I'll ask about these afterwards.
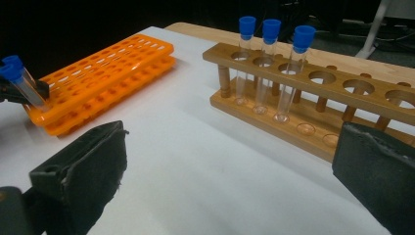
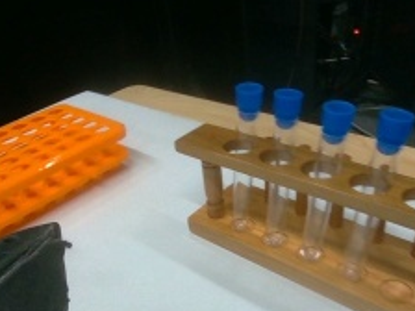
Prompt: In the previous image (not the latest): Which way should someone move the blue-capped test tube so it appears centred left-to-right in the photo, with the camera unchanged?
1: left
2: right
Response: 1

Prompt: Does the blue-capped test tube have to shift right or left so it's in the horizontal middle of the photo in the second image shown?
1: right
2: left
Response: 2

